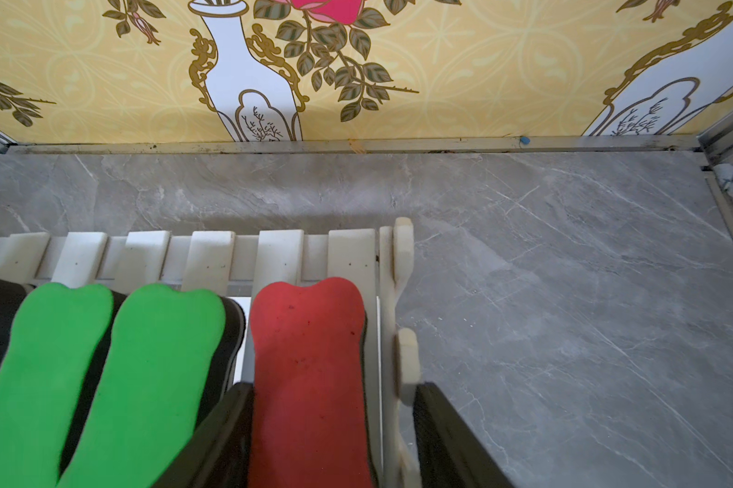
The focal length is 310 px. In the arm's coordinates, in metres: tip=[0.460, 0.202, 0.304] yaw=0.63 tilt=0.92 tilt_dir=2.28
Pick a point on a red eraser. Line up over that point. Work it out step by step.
Red eraser: at (307, 376)
Where the gripper would land: (330, 400)
Gap right in the picture ≈ -0.005 m
Gap up in the picture ≈ 0.006 m
Picture right, in the arm's axes = (cos(yaw), sin(yaw)) = (cos(0.63), sin(0.63)) = (0.808, 0.589)
Picture up, in the arm's axes = (-sin(yaw), cos(yaw)) = (-0.589, 0.808)
Move = gap right × picture right + gap up × picture up = -0.005 × (0.808, 0.589) + 0.006 × (-0.589, 0.808) = (-0.008, 0.002) m
Target = tip + move = (0.460, 0.202) + (-0.008, 0.002) = (0.452, 0.204) m
Length of the move = √((-0.008)² + 0.002²) = 0.008 m
Lined up before the move (within 0.02 m)? 0.008 < 0.02, so yes
